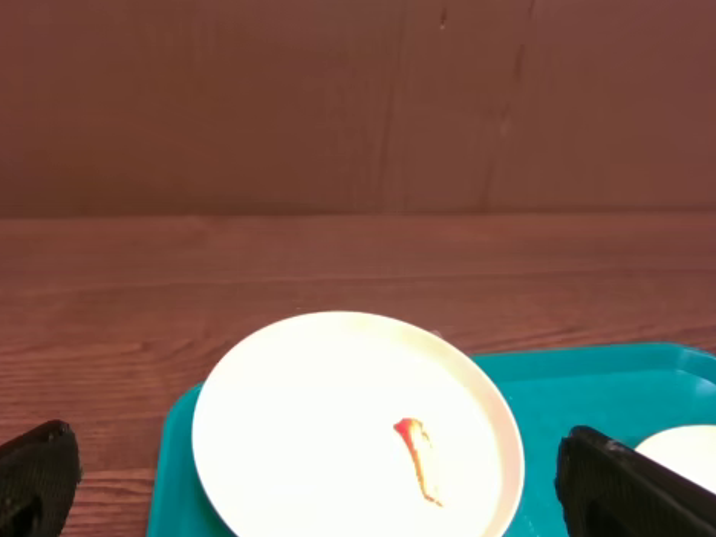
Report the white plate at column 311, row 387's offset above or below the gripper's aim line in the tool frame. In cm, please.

down 13.9

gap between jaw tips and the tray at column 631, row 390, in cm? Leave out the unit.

35.2

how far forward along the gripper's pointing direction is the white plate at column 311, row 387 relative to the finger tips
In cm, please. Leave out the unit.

18.9

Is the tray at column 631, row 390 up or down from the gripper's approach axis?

down

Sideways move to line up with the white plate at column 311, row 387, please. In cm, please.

left 0.5

